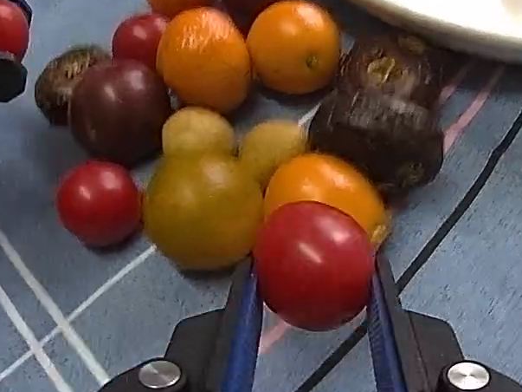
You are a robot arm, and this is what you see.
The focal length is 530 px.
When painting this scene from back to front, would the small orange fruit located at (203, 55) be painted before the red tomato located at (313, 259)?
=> yes
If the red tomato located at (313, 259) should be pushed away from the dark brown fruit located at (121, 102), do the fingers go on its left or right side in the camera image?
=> left
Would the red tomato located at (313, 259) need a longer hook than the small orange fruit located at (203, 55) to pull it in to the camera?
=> no
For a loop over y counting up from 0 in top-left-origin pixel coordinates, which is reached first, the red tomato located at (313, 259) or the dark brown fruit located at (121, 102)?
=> the dark brown fruit
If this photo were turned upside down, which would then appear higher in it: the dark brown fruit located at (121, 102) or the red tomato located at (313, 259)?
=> the red tomato
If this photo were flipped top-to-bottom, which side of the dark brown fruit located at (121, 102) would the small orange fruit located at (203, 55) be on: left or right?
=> right
